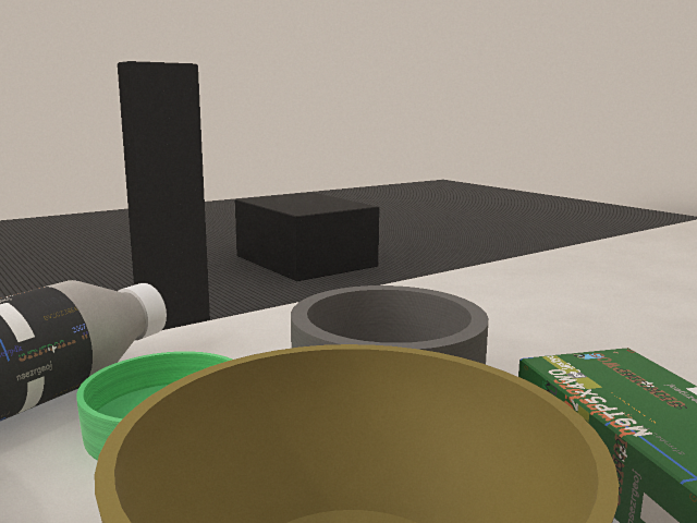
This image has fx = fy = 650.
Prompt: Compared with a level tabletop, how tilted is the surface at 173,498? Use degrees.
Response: 64

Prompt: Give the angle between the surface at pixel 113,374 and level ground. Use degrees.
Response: 88

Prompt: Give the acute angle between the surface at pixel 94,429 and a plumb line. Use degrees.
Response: 2

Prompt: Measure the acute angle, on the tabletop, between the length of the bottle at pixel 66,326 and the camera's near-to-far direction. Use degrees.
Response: 32

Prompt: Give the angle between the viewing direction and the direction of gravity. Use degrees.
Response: 76

